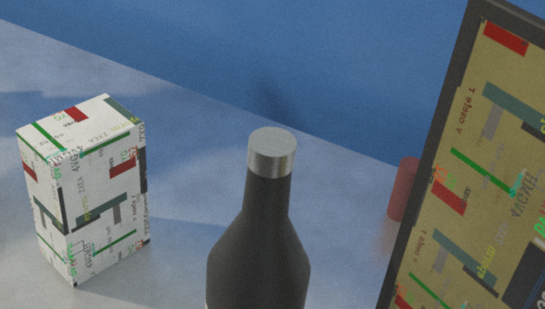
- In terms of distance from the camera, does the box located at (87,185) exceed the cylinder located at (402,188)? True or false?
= false
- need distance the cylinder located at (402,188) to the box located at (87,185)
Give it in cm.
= 35.8
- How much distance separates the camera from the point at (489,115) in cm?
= 31.4
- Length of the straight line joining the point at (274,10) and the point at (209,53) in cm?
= 15.0
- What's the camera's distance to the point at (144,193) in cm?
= 67.2
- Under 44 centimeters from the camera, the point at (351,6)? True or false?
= false
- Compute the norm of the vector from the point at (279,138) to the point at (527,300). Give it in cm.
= 16.7
